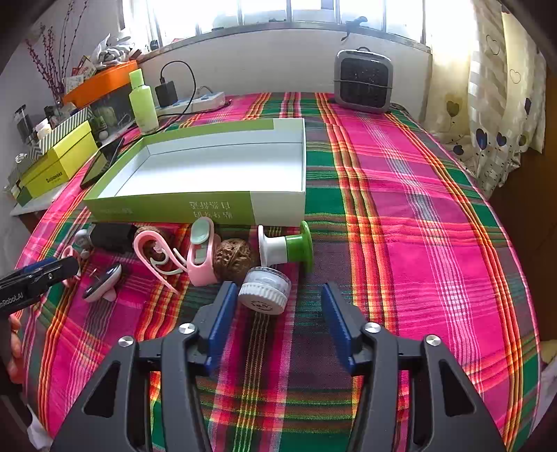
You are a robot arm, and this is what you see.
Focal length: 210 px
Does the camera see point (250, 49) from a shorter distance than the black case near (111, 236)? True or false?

false

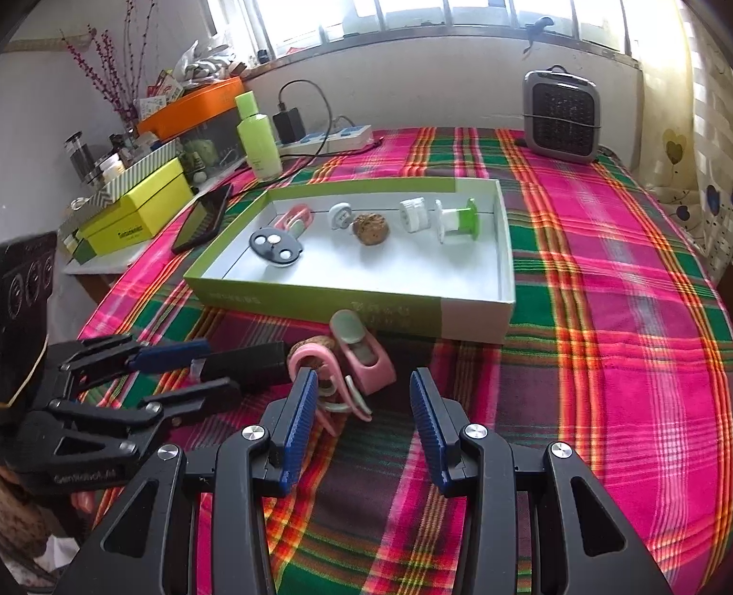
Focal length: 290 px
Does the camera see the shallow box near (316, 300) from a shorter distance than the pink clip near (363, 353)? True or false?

false

